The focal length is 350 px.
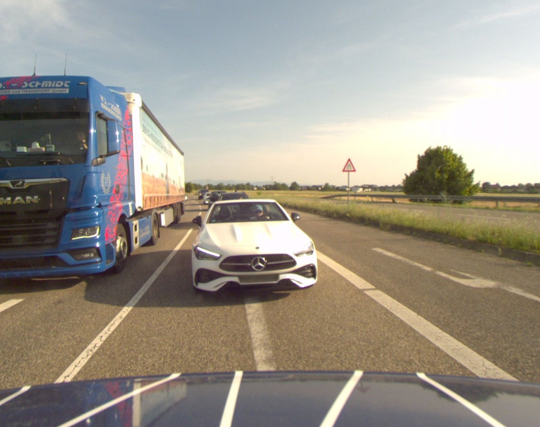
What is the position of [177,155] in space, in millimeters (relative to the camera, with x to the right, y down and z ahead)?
(-4846, -3021, 17743)

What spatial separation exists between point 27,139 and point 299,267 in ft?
18.7

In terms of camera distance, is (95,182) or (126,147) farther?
(126,147)

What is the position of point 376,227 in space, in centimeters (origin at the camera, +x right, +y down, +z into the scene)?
(395, 51, 1392)

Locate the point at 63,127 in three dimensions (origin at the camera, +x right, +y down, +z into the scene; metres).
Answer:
(-3.40, -1.40, 5.46)

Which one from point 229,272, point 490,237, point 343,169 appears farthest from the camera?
point 343,169

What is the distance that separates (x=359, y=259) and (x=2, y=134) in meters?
8.14

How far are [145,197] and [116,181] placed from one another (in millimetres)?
2125

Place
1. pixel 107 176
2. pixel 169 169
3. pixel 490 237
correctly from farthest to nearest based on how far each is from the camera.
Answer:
1. pixel 169 169
2. pixel 490 237
3. pixel 107 176

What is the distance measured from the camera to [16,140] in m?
6.41

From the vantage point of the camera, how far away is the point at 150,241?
9686mm

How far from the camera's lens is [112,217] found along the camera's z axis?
20.4 feet

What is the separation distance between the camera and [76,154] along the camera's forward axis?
19.5ft

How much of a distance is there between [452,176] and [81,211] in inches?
1348

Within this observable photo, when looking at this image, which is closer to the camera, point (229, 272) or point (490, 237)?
point (229, 272)

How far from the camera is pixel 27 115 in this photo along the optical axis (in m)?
5.30

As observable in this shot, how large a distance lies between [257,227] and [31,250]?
3.96 metres

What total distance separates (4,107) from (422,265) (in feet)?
27.1

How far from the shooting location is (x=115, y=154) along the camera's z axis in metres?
5.81

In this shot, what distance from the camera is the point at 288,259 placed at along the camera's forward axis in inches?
192

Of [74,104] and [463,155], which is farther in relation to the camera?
[463,155]

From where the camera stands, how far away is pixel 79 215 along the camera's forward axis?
533cm

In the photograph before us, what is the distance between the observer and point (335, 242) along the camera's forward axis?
11.0 m
